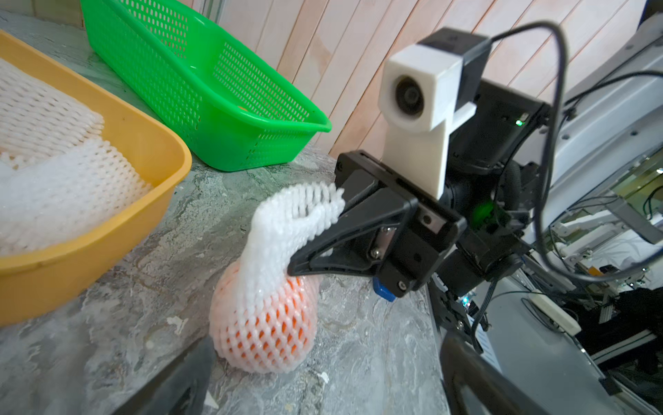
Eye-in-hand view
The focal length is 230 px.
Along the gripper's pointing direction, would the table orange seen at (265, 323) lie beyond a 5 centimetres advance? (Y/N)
N

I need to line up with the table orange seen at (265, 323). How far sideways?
My estimate is 3.2 centimetres to the left.

